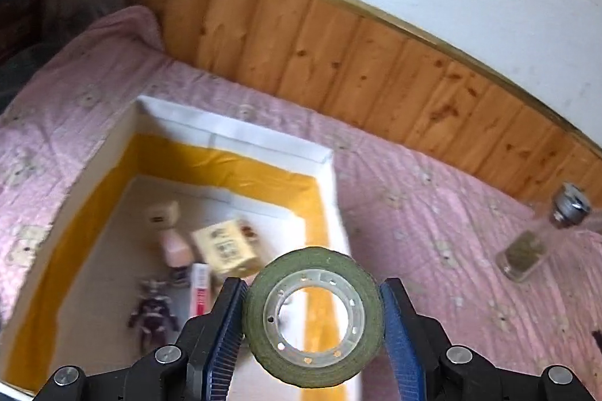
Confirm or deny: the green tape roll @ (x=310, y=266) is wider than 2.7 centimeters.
yes
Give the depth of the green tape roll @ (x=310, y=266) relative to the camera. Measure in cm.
11.9
